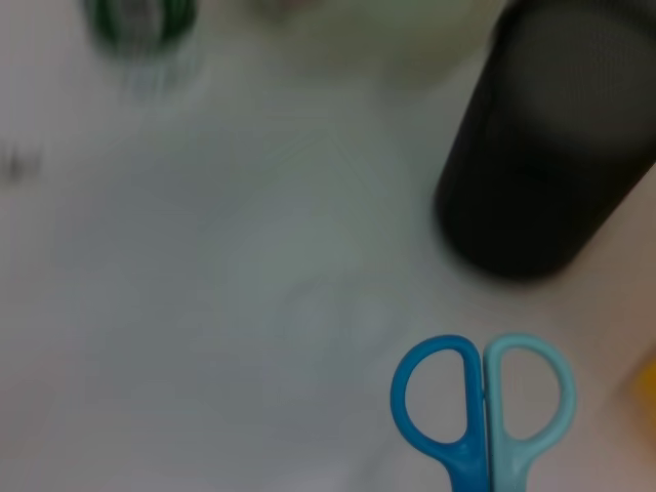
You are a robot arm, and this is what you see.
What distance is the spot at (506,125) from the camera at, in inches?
About 9.8 inches.

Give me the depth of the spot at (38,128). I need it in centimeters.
32.4 centimeters or so.

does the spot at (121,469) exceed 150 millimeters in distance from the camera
Yes

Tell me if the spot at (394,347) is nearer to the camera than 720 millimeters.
Yes

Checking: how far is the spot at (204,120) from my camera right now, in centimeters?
33.2 centimeters, roughly.

